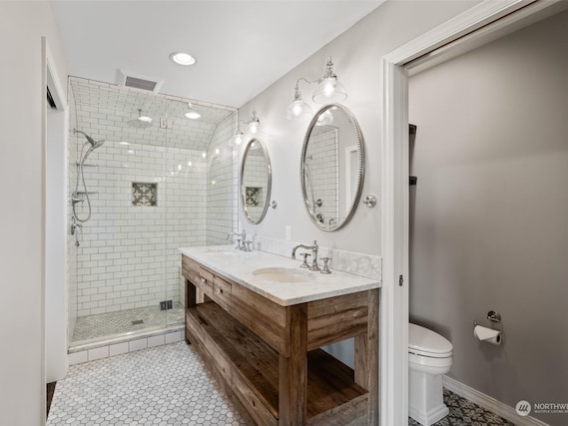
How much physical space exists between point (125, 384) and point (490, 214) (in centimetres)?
284

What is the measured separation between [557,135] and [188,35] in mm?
2287

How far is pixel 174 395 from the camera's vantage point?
1.96m

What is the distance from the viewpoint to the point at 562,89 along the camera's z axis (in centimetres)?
170

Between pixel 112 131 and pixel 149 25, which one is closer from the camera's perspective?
pixel 149 25

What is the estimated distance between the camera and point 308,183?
6.86ft

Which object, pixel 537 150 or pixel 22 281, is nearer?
pixel 22 281

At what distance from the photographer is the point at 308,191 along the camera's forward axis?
209 cm

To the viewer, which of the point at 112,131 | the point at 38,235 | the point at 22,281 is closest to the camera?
the point at 22,281

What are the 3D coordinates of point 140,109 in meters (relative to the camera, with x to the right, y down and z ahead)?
(-1.53, -1.10, 2.97)

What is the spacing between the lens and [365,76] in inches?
66.3

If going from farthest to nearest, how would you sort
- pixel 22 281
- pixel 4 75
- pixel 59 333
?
pixel 59 333
pixel 22 281
pixel 4 75

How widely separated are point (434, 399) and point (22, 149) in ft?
8.27

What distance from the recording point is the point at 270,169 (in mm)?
2530

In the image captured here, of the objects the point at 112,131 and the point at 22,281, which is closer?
the point at 22,281

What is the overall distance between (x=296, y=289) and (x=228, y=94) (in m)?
2.13

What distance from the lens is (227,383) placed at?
1867 millimetres

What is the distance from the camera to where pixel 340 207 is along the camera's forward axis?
183 centimetres

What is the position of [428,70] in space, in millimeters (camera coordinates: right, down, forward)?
(1146, -1135, 2344)

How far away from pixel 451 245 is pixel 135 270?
131 inches

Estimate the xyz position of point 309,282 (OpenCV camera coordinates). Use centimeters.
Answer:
(14, 38, 159)

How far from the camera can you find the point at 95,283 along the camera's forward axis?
319 cm

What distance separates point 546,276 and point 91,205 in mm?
3990
